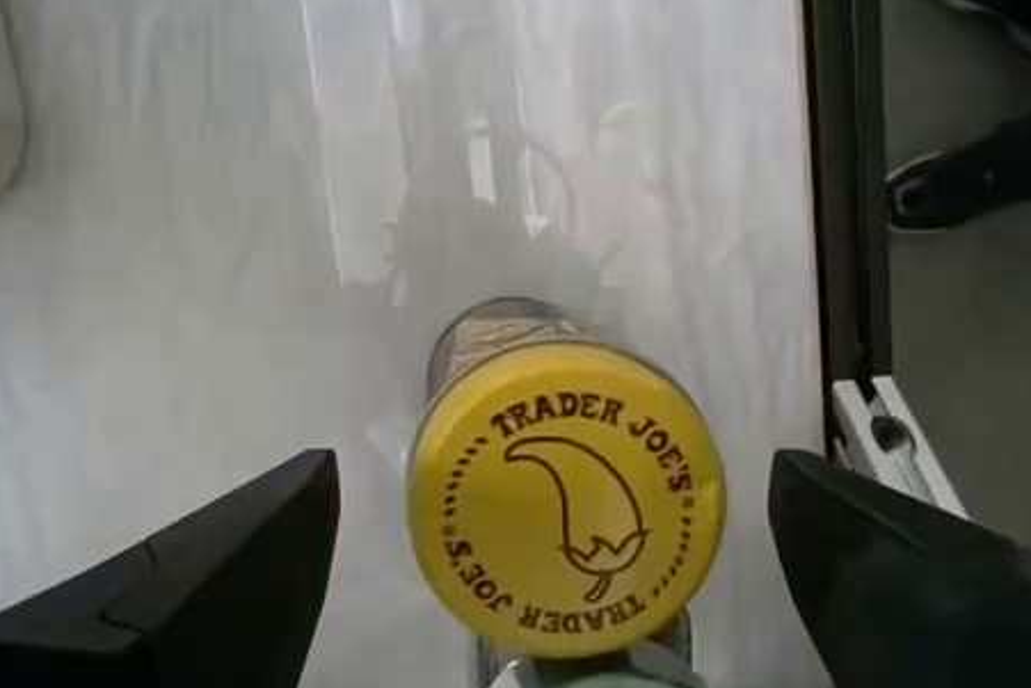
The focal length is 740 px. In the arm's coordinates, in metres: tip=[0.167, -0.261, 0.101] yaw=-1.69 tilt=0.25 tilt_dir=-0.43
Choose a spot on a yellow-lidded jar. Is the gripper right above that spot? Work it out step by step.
Yellow-lidded jar: pixel (568, 467)
Going straight down, the gripper lands at: (562, 487)
Gap right in the image ≈ 0.001 m
Gap up in the image ≈ 0.004 m
Image right, in the arm's axes = (cos(yaw), sin(yaw)) = (cos(-1.69), sin(-1.69)) = (-0.119, -0.993)
Image up, in the arm's axes = (-sin(yaw), cos(yaw)) = (0.993, -0.119)
Move = gap right × image right + gap up × image up = 0.001 × (-0.119, -0.993) + 0.004 × (0.993, -0.119) = (0.004, -0.001) m
Goal = tip + move = (0.167, -0.261) + (0.004, -0.001) = (0.171, -0.262) m
Distance to move = √(0.004² + (-0.001)²) = 0.004 m
Lined up (within 0.02 m)? 0.004 < 0.02, so yes
